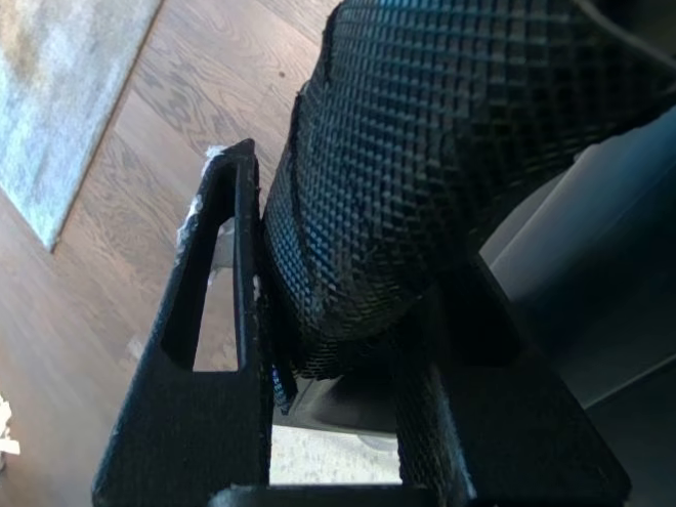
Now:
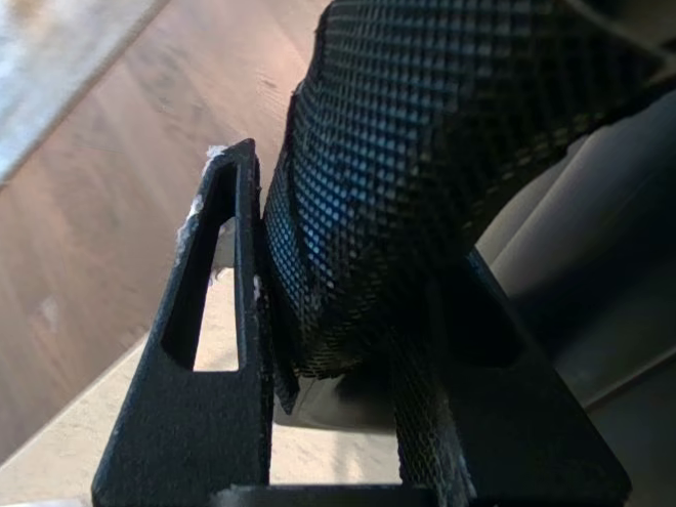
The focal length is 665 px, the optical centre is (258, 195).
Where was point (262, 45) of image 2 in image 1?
[262, 36]
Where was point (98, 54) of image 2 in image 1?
[107, 91]
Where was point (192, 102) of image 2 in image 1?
[210, 113]
